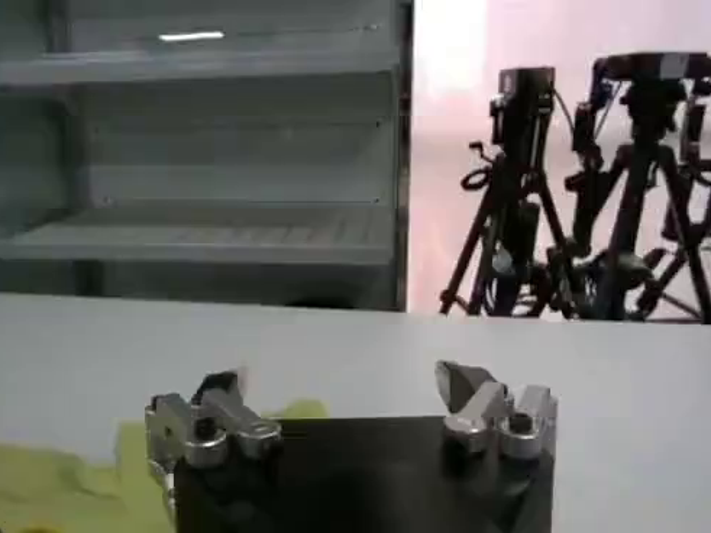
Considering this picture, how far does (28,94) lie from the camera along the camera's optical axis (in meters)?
1.153

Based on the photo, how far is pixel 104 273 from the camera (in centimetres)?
139.6

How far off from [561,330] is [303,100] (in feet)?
3.126

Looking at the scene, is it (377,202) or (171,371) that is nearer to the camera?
(171,371)

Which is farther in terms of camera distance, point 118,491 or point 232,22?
point 232,22

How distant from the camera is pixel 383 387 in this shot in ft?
1.276

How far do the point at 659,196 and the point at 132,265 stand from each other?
1378 mm

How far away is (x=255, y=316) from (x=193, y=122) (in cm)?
93.2

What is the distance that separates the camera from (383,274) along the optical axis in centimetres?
130.9

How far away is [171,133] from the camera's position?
50.58 inches

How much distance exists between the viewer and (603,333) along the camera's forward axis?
47.3cm

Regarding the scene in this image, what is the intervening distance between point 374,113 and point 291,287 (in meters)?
0.513

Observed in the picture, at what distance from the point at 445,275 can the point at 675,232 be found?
0.547m

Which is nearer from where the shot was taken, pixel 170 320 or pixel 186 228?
pixel 170 320

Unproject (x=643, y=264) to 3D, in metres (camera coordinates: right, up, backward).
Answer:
(0.641, 0.004, -1.090)

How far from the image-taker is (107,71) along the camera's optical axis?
0.906m

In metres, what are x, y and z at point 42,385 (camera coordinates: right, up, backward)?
(-0.266, -0.101, -0.391)

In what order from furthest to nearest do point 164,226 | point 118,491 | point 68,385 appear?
1. point 164,226
2. point 68,385
3. point 118,491

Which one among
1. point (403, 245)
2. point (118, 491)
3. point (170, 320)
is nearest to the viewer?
point (118, 491)

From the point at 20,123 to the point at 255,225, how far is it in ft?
2.089

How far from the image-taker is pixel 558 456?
313mm

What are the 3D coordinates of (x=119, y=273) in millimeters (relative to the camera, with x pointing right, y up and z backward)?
(-702, -20, -1390)

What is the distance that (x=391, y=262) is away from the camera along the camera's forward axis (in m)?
0.957
